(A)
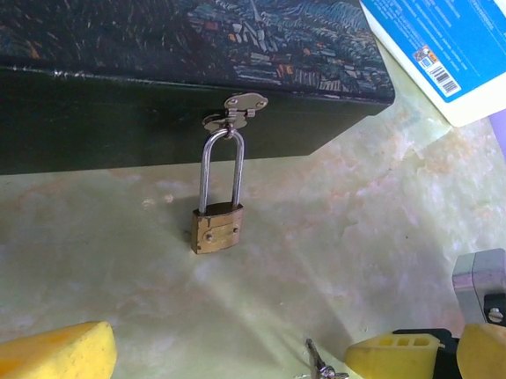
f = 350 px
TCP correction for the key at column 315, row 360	right 2 cm and down 13 cm
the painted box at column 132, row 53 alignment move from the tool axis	left 6 cm and up 6 cm
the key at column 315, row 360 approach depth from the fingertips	8 cm
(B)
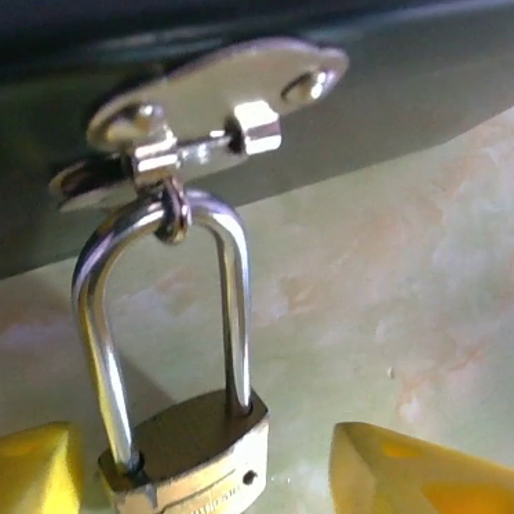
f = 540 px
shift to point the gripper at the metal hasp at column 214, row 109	right 0 cm and up 6 cm
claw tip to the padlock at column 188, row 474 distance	1 cm
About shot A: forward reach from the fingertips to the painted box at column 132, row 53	7 cm
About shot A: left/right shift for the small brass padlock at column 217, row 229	left 4 cm
